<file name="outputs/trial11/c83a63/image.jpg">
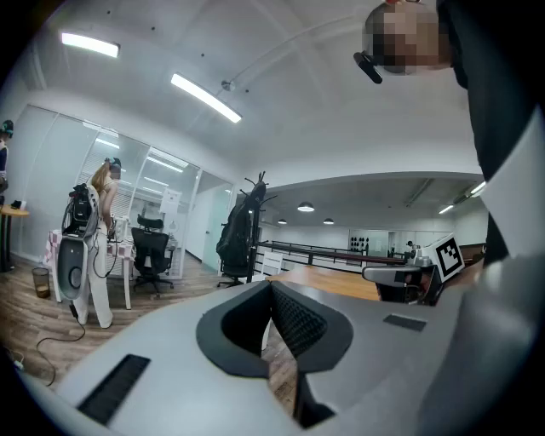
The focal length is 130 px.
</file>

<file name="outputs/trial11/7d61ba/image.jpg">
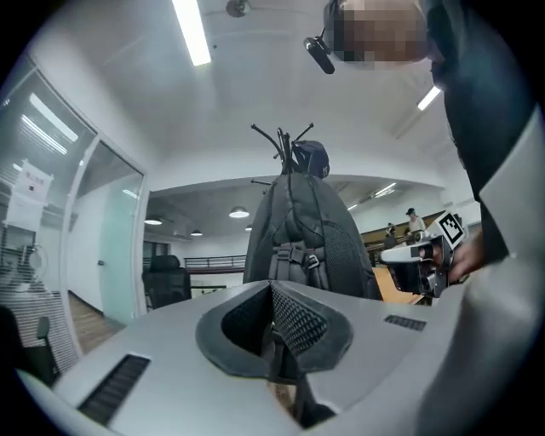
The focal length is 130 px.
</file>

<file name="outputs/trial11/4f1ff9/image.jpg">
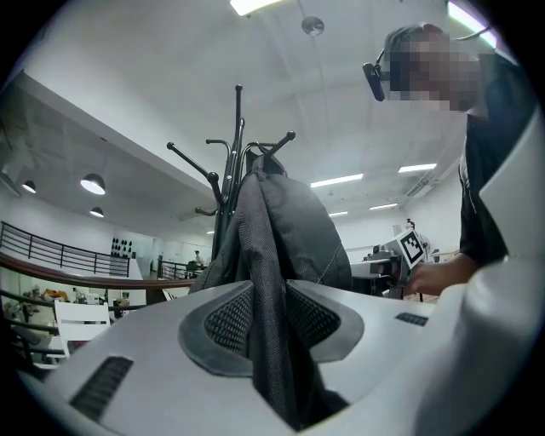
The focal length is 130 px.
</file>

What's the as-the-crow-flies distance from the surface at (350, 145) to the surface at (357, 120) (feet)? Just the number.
2.2
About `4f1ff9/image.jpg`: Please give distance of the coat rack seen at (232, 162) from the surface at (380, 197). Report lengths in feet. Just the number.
21.8
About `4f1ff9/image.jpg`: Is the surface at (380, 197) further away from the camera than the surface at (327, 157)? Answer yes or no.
Yes.
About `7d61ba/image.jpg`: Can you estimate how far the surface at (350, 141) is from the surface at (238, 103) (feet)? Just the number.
7.6
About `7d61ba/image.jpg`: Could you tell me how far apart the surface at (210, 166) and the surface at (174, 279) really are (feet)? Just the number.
5.3
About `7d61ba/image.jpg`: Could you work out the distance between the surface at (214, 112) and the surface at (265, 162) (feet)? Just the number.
4.4
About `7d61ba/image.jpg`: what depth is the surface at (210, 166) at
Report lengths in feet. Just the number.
6.0
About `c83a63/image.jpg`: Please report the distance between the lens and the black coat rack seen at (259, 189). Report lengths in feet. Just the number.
3.7
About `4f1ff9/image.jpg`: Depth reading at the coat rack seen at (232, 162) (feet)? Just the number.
1.2
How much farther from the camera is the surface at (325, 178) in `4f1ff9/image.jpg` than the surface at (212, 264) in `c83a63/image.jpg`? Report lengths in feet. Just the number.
2.3
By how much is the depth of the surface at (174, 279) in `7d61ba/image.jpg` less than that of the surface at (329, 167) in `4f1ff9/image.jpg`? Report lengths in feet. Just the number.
7.6
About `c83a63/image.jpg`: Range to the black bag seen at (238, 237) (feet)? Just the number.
3.2
